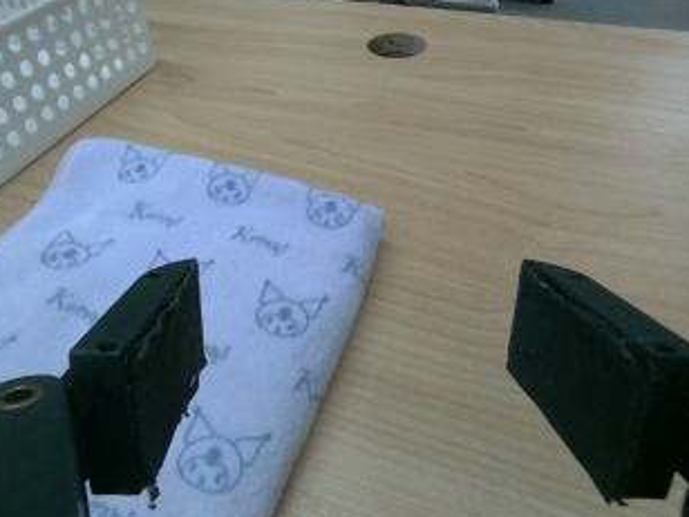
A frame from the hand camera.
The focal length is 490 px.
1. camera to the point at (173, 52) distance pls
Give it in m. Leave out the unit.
0.411
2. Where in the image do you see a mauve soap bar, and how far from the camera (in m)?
Mauve soap bar not found
